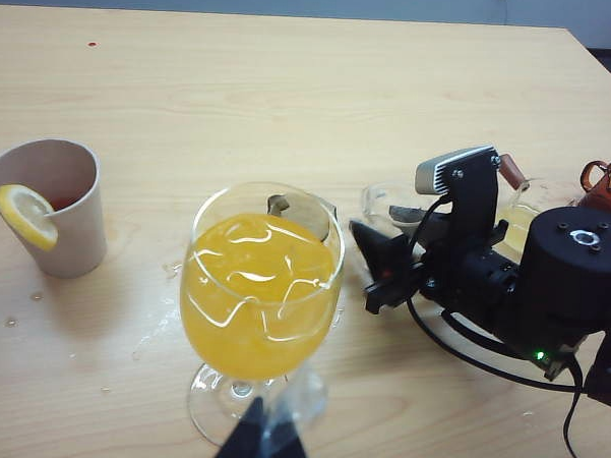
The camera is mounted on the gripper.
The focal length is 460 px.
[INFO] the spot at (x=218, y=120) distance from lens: 535 mm
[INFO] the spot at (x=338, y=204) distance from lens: 487 mm
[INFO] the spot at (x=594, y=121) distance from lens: 673 mm
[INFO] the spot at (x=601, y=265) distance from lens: 244 mm
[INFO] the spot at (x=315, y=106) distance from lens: 583 mm
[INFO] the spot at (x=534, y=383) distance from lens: 362 mm
